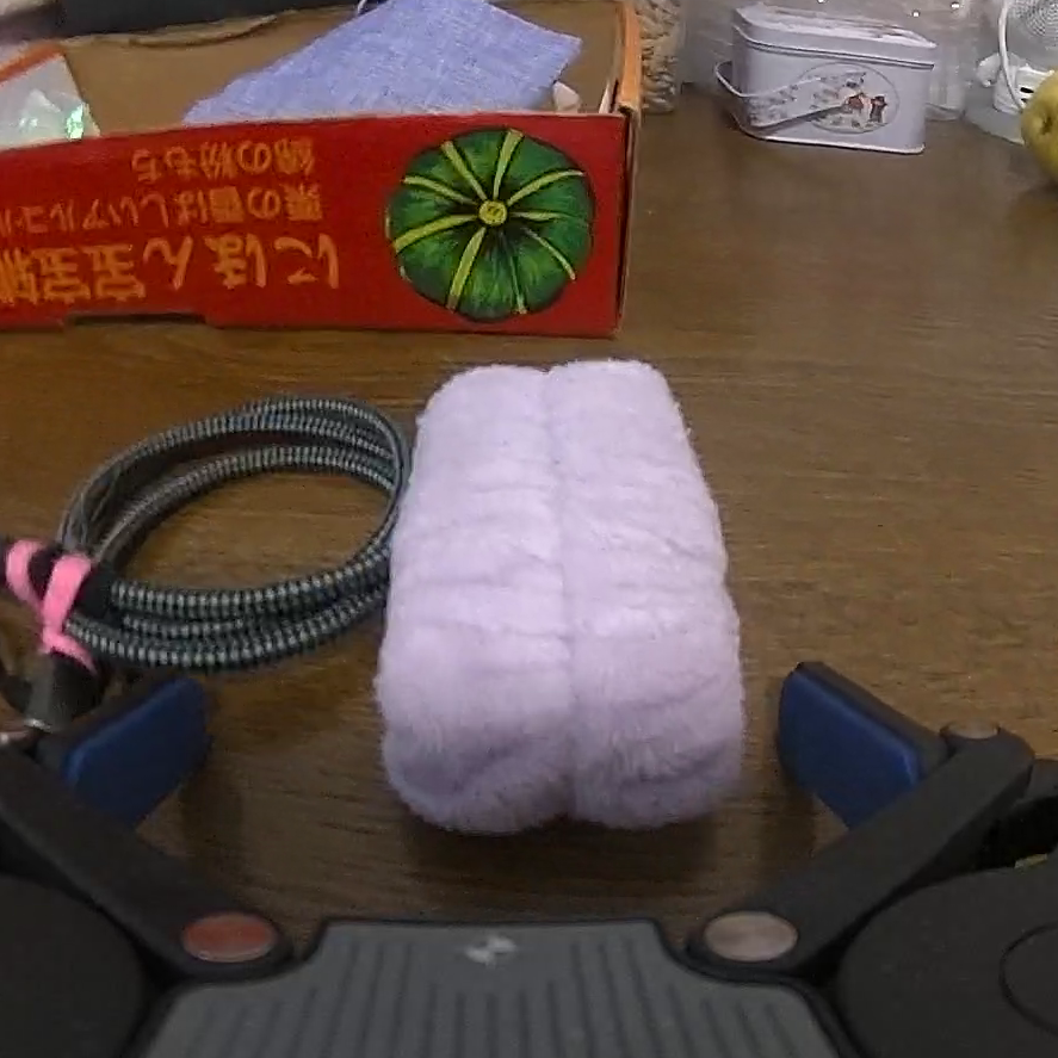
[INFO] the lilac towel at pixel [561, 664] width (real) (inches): 2.0
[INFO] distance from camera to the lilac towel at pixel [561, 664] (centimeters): 12.0
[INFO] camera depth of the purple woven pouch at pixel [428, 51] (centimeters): 30.4
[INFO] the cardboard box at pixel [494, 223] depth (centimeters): 24.2
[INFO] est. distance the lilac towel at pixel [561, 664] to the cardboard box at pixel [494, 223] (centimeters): 15.5
